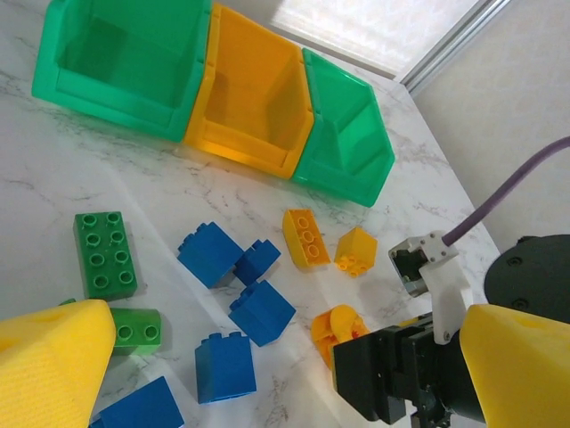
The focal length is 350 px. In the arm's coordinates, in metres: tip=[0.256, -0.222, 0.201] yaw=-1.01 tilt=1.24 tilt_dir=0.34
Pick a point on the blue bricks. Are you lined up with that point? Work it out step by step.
Blue bricks: pixel (261, 313)
Going straight down, the gripper lands at: (144, 401)
Offset right in the picture ≈ 0.075 m
Offset up in the picture ≈ 0.070 m
Picture right, in the arm's axes = (cos(yaw), sin(yaw)) = (cos(-1.01), sin(-1.01)) = (0.532, -0.847)
Picture up, in the arm's axes = (-sin(yaw), cos(yaw)) = (0.847, 0.532)
Move = offset right × picture right + offset up × picture up = 0.075 × (0.532, -0.847) + 0.070 × (0.847, 0.532) = (0.099, -0.026) m
New position = tip + move = (0.256, -0.222) + (0.099, -0.026) = (0.355, -0.248) m
Length of the move = √(0.099² + (-0.026)²) = 0.102 m
Lined up (within 0.02 m)? 0.102 ≥ 0.02, so no
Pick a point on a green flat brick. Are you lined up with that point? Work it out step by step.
Green flat brick: pixel (107, 252)
Going straight down, the gripper lands at: (144, 401)
Offset right in the picture ≈ -0.046 m
Offset up in the picture ≈ 0.092 m
Picture right, in the arm's axes = (cos(yaw), sin(yaw)) = (cos(-1.01), sin(-1.01)) = (0.532, -0.847)
Picture up, in the arm's axes = (-sin(yaw), cos(yaw)) = (0.847, 0.532)
Move = offset right × picture right + offset up × picture up = -0.046 × (0.532, -0.847) + 0.092 × (0.847, 0.532) = (0.053, 0.088) m
New position = tip + move = (0.256, -0.222) + (0.053, 0.088) = (0.309, -0.134) m
Length of the move = √(0.053² + 0.088²) = 0.103 m
Lined up (within 0.02 m)? 0.103 ≥ 0.02, so no
